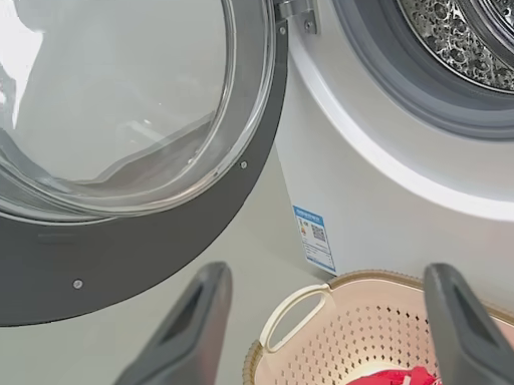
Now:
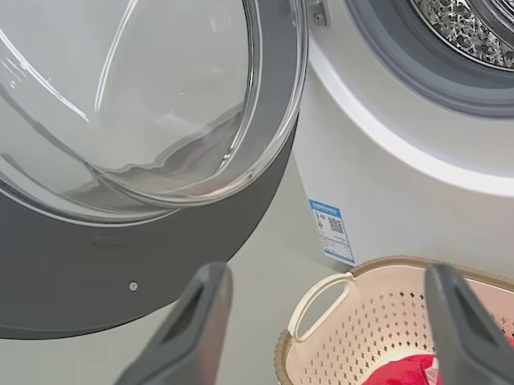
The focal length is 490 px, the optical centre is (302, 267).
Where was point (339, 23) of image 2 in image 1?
[329, 32]
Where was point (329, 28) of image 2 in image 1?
[319, 37]
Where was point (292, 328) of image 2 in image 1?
[264, 338]
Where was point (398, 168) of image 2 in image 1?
[381, 182]
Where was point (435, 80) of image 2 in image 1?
[422, 96]
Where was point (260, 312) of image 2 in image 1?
[238, 316]
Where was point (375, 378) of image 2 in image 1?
out of view
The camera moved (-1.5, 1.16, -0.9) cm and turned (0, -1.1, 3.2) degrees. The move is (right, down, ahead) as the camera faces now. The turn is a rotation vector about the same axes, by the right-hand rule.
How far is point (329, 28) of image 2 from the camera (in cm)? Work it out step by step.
In image 1: (319, 37)
Lens distortion: small
With the camera's turn undone = (319, 37) rotated by (0, 1.1, -3.2) degrees = (316, 36)
Parallax in x = 316 − 329 = -13 px
Pixels from centre = 316 − 302 = 14 px
Depth = (focal length × move right − pixels from centre × move ahead) ÷ parallax = (490 × (-1.5) − 14 × (-0.9)) ÷ (-13) = (-735 − (-12.6)) ÷ (-13) = -722.4 ÷ (-13) = 55.6 cm
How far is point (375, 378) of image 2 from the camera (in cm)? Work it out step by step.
In image 1: out of view, so can't triangulate
Depth ≈ 53.4 cm
